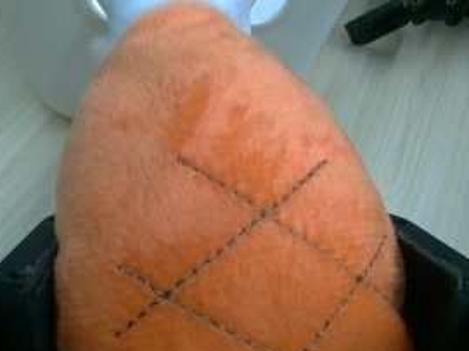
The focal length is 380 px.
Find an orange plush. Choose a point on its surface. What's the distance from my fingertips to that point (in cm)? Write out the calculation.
Where the fingertips would meet: pixel (220, 232), depth ≈ 11.4 cm
Orange plush: pixel (231, 267), depth ≈ 6.4 cm
Forward = object depth - fingertip depth = 6.4 - 11.4 = -5.0 cm
Right of the fingertips ≈ -0.2 cm
Down from the fingertips ≈ 0.3 cm
Distance = sqrt(forward^2 + right^2 + down^2) = sqrt((-5.0)^2 + (-0.2)^2 + 0.3^2) = 5.0 cm
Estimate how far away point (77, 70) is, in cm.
19.3
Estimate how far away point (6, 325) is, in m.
0.067
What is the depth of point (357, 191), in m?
0.071
